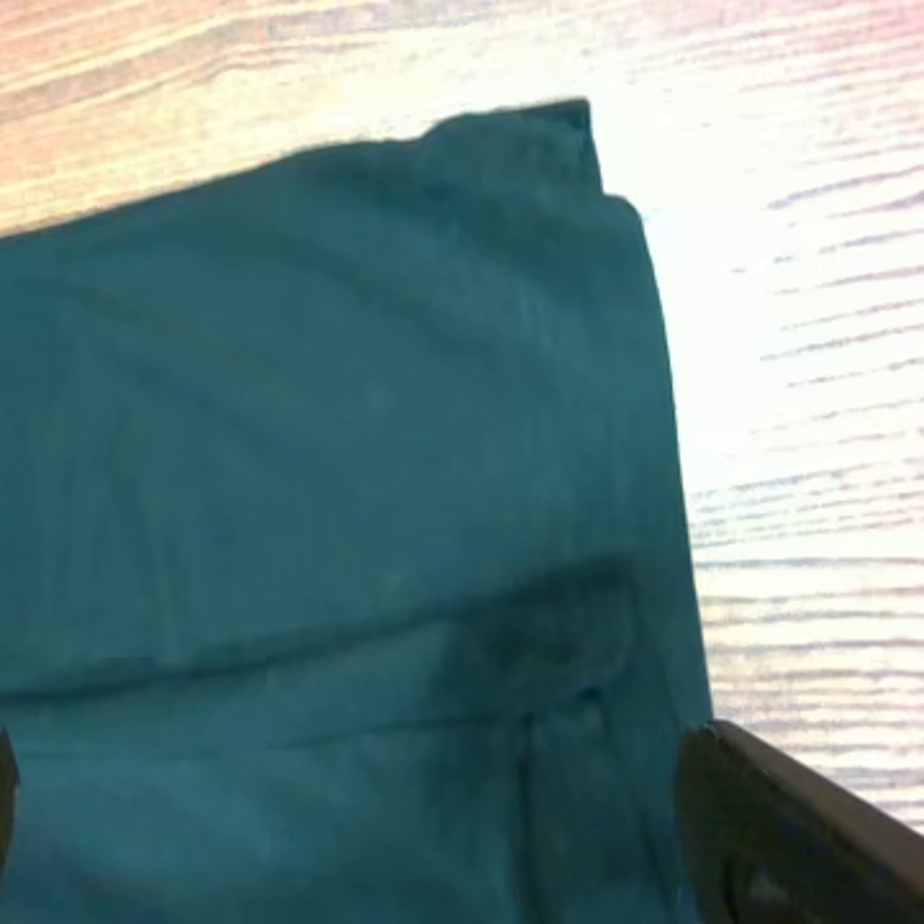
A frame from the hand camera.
Input: The cloth @ column 180, row 478 sits on which side of the fingers, left or right? Format: JSON
Output: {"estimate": "left"}
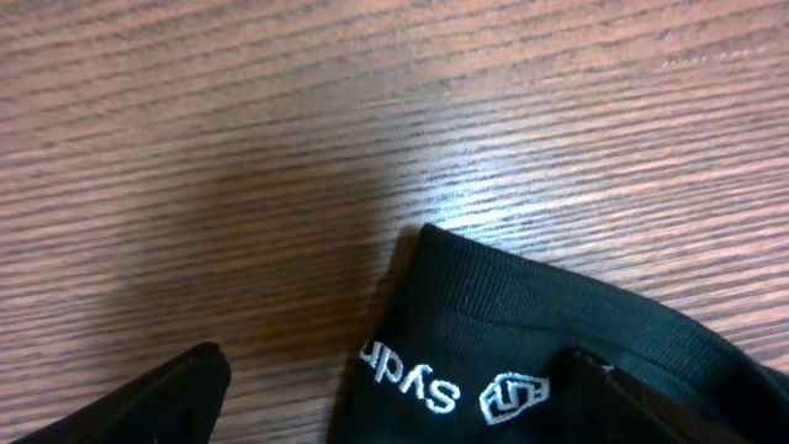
Input: The black T-shirt @ column 519, row 353 sits on which side of the fingers, left or right? Format: JSON
Output: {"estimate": "right"}
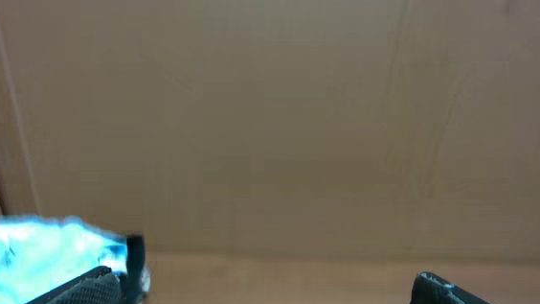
Input: The cloth @ column 22, row 254 sits on which side of the fingers, left or right? Format: JSON
Output: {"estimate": "left"}
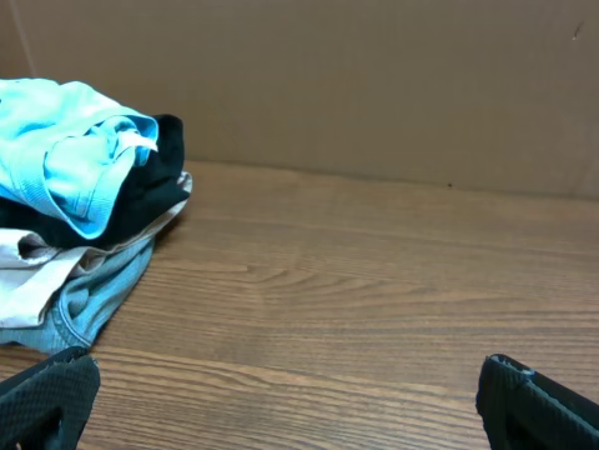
Input: The cloth @ column 91, row 295 sits on which side of the fingers, left or right? Format: JSON
Output: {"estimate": "left"}
